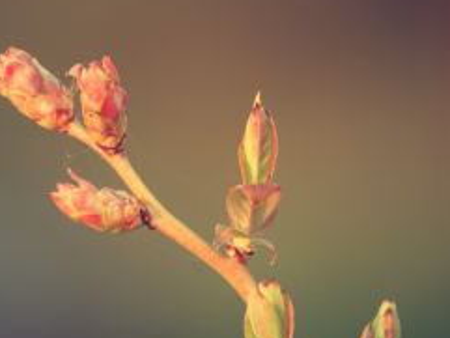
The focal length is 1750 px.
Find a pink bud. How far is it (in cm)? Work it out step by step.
Position in the image: (98, 206)
Edge pixels: (53, 191), (140, 219)
Size in the image = sqrt((140 - 53)**2 + (219 - 191)**2) = 91 px
Real size ~ 1.1 cm
Depth = focal length * real size / size in the image = 1750 * 1.1 / 91 = 21.2 cm
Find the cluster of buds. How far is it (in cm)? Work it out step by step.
Position in the image: (253, 187)
Edge pixels: (241, 260), (260, 98)
Size in the image = sqrt((260 - 241)**2 + (260 - 98)**2) = 163 px
Real size ~ 2.1 cm
Depth = focal length * real size / size in the image = 1750 * 2.1 / 163 = 22.5 cm
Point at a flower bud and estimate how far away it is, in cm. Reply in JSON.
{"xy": [271, 331], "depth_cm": 21.3}
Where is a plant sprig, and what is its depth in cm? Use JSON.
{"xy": [225, 249], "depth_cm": 22.2}
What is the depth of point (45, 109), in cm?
21.6
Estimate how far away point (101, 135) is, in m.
0.218
